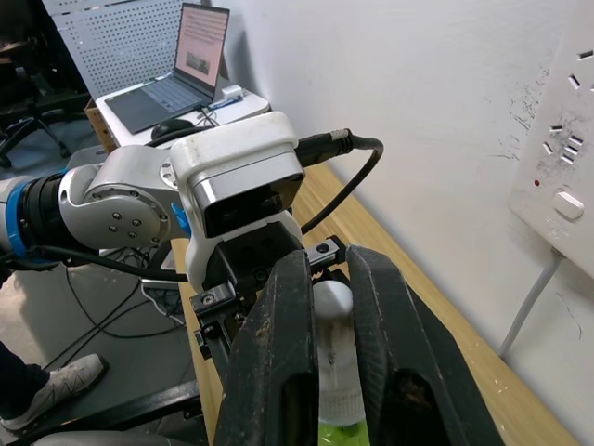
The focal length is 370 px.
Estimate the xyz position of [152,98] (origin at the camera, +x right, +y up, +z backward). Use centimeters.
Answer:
(-38.8, 32.9, -96.4)

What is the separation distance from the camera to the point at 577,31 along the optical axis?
0.168 meters

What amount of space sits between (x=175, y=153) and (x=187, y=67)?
0.971 m

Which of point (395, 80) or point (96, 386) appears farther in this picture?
point (96, 386)

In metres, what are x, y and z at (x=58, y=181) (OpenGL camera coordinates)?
(-0.153, 0.025, -0.229)

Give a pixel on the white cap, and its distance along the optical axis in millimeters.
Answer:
(334,315), 90 millimeters

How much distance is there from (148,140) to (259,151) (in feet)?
2.476

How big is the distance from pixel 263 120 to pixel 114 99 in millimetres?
1056

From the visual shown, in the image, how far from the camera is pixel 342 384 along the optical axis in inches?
4.00

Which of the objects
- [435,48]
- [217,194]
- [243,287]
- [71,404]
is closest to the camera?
[217,194]

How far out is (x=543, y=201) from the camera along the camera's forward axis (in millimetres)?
216

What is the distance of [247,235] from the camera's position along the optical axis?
170 millimetres

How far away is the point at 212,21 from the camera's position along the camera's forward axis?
0.851m

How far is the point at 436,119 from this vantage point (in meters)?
0.328

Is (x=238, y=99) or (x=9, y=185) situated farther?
(x=238, y=99)

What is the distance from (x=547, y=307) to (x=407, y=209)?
0.184 metres

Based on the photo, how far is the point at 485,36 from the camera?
0.819ft

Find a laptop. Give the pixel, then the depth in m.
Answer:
[186,74], 0.984 m

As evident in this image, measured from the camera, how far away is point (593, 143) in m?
0.178
